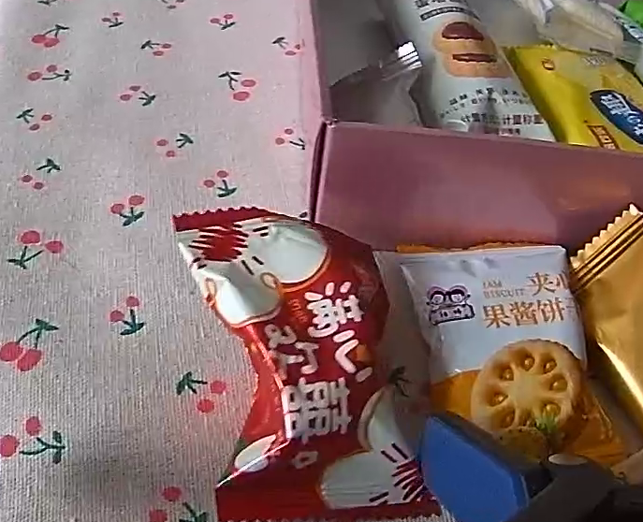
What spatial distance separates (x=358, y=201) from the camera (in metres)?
0.187

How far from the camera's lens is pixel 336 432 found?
144mm

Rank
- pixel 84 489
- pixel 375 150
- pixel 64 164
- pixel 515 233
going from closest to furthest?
1. pixel 84 489
2. pixel 375 150
3. pixel 515 233
4. pixel 64 164

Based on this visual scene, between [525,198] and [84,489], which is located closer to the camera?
[84,489]

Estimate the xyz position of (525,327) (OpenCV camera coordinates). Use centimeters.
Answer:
(5.3, 1.7, 17.4)

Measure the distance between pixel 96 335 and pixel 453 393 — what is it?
9.3cm

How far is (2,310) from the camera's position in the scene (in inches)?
6.99

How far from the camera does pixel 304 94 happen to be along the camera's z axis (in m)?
0.234

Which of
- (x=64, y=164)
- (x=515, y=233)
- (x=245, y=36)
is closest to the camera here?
(x=515, y=233)

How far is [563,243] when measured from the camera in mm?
202

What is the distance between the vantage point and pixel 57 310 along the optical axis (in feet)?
0.591

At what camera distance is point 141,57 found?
10.20 inches

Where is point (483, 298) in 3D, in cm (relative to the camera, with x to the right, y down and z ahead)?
(4.3, 1.0, 17.9)

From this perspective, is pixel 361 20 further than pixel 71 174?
Yes

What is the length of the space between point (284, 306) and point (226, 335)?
0.029 metres

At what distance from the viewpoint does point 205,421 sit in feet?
0.537

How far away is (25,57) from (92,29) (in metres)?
0.032

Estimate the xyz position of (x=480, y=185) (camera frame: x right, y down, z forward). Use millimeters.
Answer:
(43, -20, 183)

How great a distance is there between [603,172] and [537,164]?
21mm

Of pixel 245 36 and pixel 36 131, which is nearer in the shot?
pixel 36 131

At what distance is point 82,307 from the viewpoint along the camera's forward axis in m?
0.182
